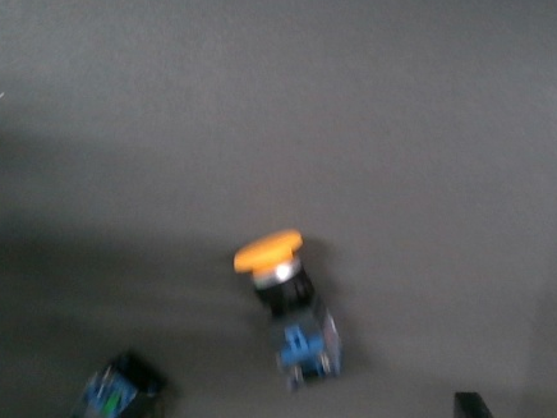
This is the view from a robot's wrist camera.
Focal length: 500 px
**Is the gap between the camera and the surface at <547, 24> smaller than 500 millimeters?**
yes

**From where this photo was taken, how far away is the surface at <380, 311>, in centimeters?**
Close to 28.3 centimeters.

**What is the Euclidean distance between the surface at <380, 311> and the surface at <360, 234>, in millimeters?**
Looks like 47 millimeters.

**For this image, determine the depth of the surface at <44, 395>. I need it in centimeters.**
I'd say 33.0 centimeters.

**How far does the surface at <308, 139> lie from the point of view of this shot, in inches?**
Roughly 11.1 inches from the viewpoint.

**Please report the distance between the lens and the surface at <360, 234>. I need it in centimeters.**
About 28.1 centimeters from the camera.

